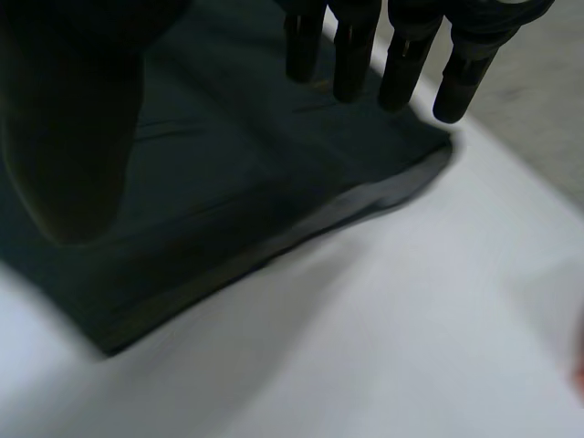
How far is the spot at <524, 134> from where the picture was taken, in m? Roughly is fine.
0.61 metres.

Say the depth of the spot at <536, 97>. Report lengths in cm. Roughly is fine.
58 centimetres.

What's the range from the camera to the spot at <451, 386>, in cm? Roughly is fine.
24 centimetres.

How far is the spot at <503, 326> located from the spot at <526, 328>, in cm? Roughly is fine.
3 centimetres.

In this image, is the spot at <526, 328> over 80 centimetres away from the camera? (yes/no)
No.

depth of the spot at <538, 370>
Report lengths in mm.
290 millimetres.

